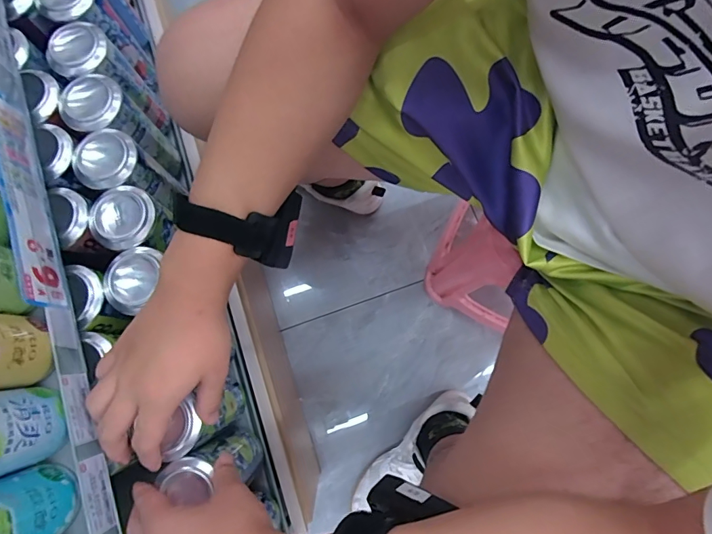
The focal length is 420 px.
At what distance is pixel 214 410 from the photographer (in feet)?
1.21

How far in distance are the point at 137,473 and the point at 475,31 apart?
47.9 centimetres

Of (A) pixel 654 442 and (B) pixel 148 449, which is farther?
(B) pixel 148 449

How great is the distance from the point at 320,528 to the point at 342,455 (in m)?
0.14

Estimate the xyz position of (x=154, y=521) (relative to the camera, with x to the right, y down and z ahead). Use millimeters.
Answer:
(-146, 184, 303)

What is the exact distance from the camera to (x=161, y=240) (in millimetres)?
433

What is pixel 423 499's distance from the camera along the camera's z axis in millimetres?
297

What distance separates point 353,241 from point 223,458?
1.911 ft

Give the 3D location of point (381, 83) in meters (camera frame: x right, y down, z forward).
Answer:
(0.021, -0.152, 0.348)

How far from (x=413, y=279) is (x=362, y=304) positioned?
11.9cm

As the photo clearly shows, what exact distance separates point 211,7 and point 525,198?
31.9cm

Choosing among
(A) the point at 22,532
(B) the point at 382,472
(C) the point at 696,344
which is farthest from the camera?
(B) the point at 382,472

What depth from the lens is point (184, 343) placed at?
32.2cm

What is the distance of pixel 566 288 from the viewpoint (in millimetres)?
391

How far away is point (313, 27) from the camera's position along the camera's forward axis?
27.7 centimetres

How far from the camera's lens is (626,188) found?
0.29m

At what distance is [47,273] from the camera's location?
354 mm

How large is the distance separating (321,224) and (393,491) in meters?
0.65

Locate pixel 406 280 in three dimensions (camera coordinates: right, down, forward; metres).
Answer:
(0.106, 0.029, 0.875)

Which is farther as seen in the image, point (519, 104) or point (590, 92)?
point (519, 104)

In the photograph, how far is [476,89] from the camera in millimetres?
361

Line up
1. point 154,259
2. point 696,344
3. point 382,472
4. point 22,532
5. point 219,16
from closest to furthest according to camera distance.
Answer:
1. point 22,532
2. point 696,344
3. point 219,16
4. point 154,259
5. point 382,472
